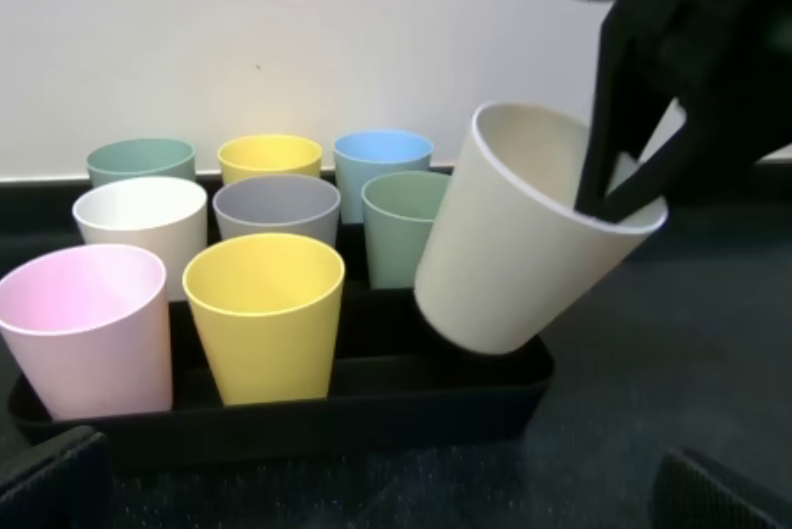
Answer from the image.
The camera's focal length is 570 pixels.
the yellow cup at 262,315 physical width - 6.3 cm
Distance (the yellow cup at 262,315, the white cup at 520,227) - 10.9 cm
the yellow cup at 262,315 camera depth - 23.6 cm
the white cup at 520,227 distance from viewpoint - 18.9 cm
